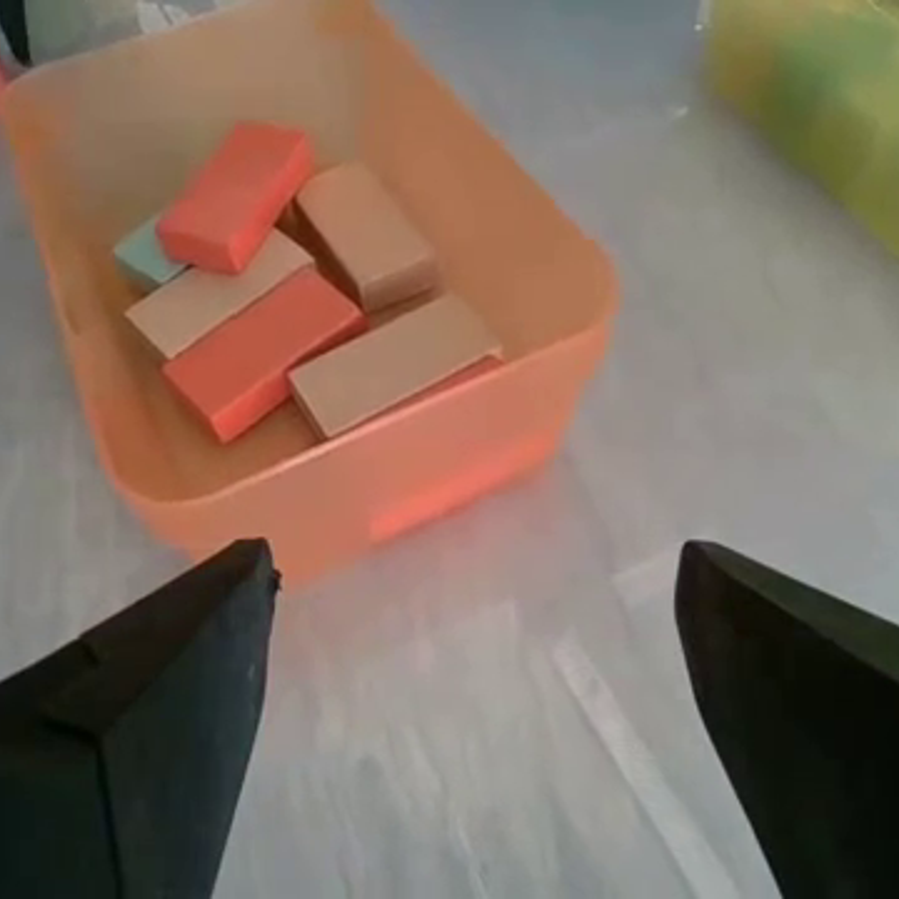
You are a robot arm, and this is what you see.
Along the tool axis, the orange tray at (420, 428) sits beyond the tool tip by 7.8 centimeters.
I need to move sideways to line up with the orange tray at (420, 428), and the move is 0.5 centimeters to the left.
